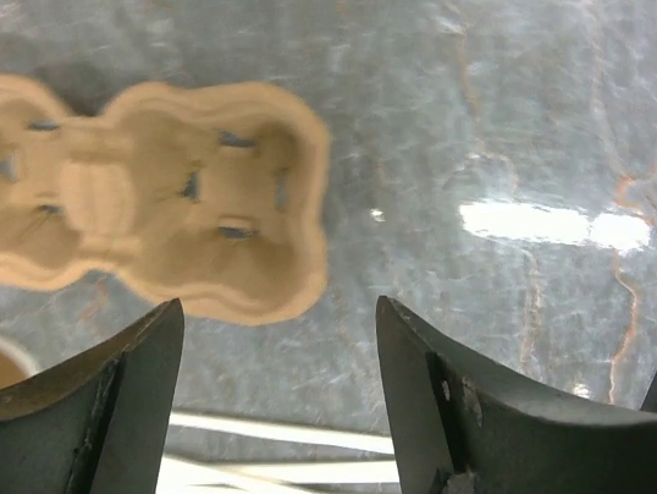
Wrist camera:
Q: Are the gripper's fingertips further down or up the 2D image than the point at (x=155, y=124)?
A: down
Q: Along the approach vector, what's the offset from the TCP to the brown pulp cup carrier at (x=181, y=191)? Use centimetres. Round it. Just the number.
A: 9
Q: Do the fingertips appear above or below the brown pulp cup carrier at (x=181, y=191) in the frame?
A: below
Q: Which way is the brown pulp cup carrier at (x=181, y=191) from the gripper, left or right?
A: left
